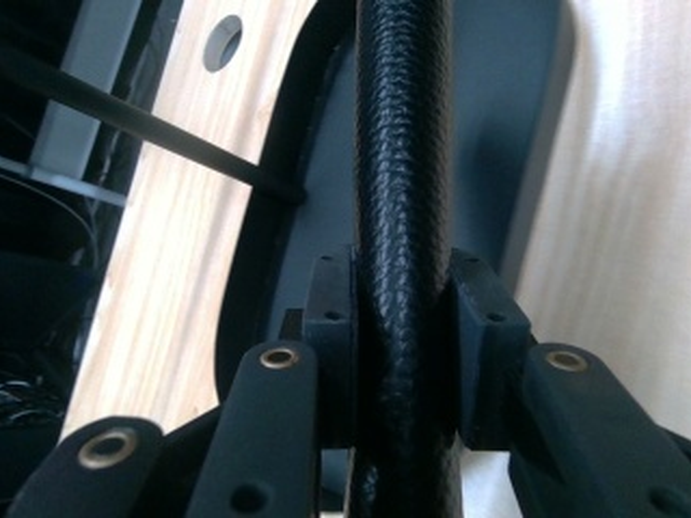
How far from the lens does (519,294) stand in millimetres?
201

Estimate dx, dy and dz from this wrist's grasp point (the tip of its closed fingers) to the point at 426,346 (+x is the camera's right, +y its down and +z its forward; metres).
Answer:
(0.004, 0.009, -0.027)

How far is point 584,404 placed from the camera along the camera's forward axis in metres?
0.06

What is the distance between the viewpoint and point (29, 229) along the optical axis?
5.138 feet

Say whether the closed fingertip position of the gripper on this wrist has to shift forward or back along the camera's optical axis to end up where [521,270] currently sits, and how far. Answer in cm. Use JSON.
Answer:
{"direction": "forward", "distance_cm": 8.9}

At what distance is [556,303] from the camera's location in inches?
7.56

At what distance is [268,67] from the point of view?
13.40 inches

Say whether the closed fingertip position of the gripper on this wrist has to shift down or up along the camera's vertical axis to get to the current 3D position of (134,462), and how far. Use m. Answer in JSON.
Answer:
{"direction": "down", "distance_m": 0.017}

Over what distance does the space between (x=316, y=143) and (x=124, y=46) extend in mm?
1432

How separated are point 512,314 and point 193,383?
28.9 centimetres

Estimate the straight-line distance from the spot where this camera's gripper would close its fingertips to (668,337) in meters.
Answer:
0.12

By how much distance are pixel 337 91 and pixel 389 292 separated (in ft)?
0.75

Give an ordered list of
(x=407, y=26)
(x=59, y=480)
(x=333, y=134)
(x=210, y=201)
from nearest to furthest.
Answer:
(x=59, y=480), (x=407, y=26), (x=333, y=134), (x=210, y=201)

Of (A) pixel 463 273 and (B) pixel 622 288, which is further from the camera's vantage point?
(B) pixel 622 288

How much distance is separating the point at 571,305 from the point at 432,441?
5.16 inches

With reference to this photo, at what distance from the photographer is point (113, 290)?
1.365ft

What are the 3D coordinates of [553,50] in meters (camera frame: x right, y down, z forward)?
(0.084, -0.084, 0.187)

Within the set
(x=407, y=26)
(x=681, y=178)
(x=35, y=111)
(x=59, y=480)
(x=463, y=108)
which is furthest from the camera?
(x=35, y=111)

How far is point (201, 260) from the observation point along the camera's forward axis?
0.35 m

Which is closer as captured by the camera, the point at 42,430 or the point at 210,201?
the point at 210,201

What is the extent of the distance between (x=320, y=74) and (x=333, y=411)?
0.26m

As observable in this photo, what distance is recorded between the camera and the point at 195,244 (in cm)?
35.4

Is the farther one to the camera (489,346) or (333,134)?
(333,134)

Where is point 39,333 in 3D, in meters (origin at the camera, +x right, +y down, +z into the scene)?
(-1.047, 0.256, 1.608)

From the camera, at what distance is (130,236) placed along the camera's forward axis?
16.40 inches

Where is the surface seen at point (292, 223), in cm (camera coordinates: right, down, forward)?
(-3.2, -2.2, 29.1)

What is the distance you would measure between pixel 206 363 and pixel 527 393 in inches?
11.11
